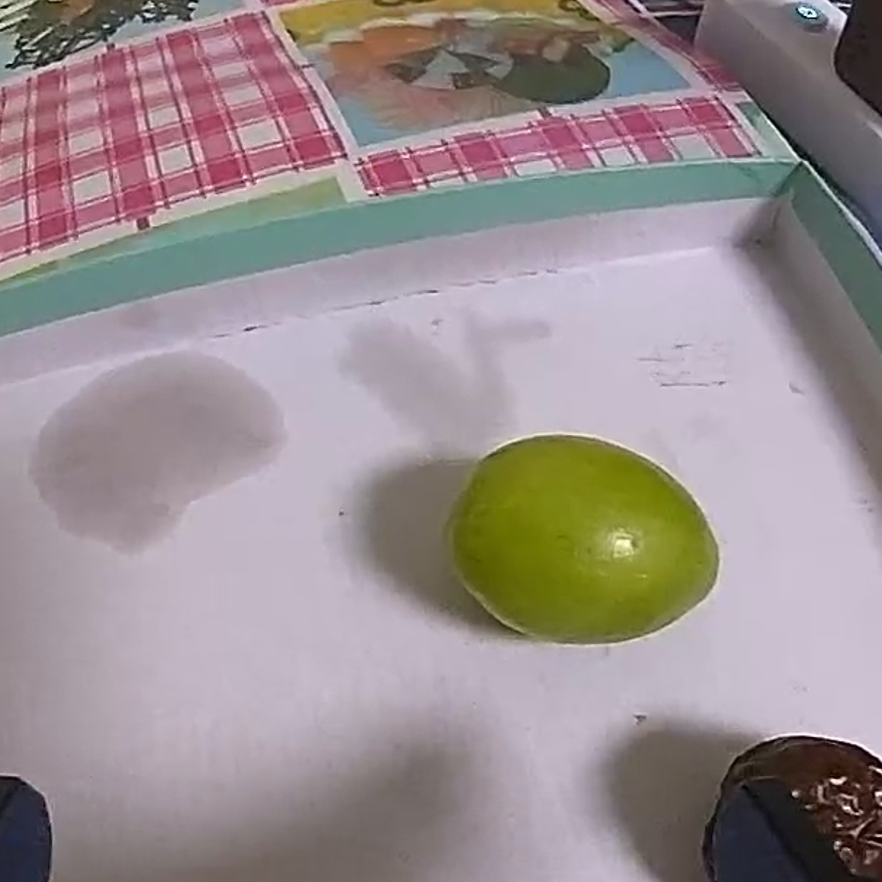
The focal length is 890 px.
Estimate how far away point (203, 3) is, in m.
0.30
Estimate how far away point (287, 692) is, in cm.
17.4
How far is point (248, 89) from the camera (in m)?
0.26
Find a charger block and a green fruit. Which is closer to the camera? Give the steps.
Charger block: pixel (771, 26), depth ≈ 24.3 cm
Green fruit: pixel (578, 544), depth ≈ 15.0 cm
Comparison: 15.0 < 24.3
Closer to the camera: green fruit
